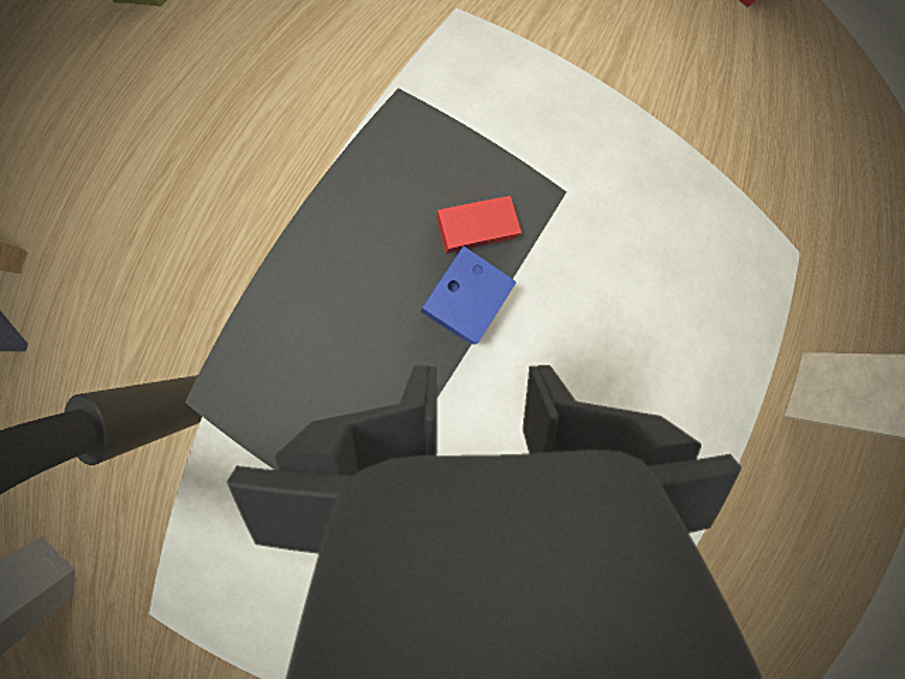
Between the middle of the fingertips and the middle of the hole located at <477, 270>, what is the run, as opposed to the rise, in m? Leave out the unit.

0.092

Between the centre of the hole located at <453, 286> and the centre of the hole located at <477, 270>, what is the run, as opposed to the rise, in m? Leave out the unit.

0.026

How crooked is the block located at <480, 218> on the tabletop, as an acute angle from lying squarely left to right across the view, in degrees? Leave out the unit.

15

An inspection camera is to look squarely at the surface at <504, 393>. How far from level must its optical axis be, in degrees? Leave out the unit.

90

